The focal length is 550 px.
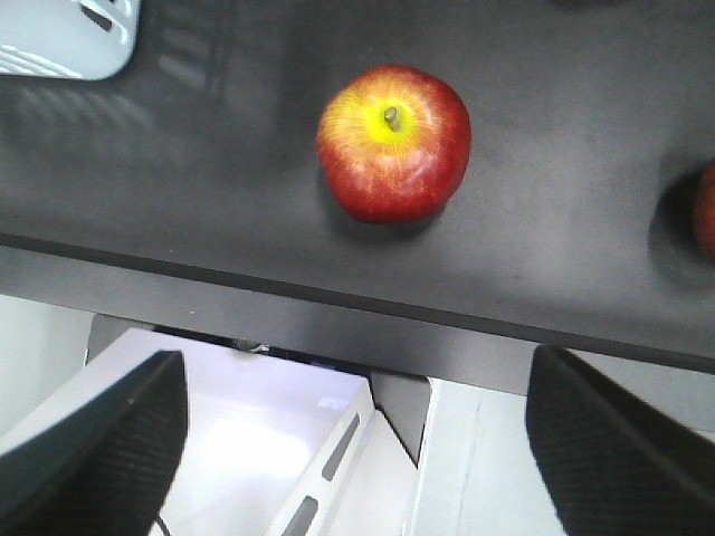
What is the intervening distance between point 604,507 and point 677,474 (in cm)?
2.4

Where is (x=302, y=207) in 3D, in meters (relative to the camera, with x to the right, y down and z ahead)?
(-0.034, -0.026, 0.336)

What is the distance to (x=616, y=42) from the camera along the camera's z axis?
0.32 m

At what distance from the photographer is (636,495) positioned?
8.1 cm

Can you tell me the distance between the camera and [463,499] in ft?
3.74

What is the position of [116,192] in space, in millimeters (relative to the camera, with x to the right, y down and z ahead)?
(-153, -36, 352)

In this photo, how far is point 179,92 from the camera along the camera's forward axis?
0.35m

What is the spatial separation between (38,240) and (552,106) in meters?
0.32

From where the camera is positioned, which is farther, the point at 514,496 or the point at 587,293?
the point at 514,496

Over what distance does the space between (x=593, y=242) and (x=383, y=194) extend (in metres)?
0.14

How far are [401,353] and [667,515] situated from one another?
7.28 inches

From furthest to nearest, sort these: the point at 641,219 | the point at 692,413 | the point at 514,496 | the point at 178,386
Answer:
the point at 514,496 > the point at 641,219 > the point at 692,413 > the point at 178,386

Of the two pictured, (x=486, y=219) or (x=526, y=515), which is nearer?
(x=486, y=219)

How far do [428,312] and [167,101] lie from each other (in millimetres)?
212

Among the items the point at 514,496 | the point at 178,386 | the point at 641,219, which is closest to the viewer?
the point at 178,386

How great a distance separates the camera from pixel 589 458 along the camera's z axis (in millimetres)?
96

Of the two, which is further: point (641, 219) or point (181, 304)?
point (641, 219)

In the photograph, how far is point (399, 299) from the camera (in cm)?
32.6

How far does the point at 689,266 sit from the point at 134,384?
0.30 m

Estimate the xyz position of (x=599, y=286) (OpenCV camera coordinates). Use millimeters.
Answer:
(136, 21, 311)

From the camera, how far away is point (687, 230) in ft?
1.00

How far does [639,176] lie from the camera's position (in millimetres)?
311

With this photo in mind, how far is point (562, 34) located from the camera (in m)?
0.32
